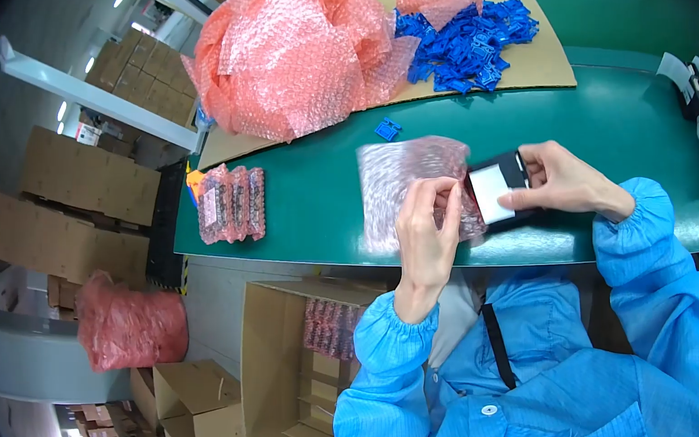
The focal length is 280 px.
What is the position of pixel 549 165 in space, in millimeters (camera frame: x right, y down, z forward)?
(194, -54, 220)

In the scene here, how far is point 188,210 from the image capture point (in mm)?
687

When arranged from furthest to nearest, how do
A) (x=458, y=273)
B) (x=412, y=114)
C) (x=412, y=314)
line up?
(x=458, y=273)
(x=412, y=114)
(x=412, y=314)

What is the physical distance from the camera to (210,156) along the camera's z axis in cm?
64.3

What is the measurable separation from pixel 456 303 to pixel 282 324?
59.2cm

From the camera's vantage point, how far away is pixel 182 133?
65.1 centimetres

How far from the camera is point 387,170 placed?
35.9 cm

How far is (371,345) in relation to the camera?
29.8 cm

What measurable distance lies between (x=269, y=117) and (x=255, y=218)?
0.184m

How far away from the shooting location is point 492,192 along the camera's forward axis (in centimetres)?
26.7

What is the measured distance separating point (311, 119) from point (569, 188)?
0.382 meters

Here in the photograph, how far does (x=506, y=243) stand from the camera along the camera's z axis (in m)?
0.308

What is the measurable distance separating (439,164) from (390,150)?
2.97 inches

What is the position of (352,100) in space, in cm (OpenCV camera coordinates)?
(0.2, -19.5, 43.4)

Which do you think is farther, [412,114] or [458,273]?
[458,273]

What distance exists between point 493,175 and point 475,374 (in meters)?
0.371

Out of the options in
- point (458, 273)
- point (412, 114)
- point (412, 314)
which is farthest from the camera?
point (458, 273)

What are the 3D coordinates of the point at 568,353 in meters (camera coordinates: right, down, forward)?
(0.372, 0.235, 0.330)

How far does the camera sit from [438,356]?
0.489m

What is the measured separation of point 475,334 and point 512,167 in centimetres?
38.2

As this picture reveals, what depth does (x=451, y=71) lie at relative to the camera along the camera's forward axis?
0.359 meters
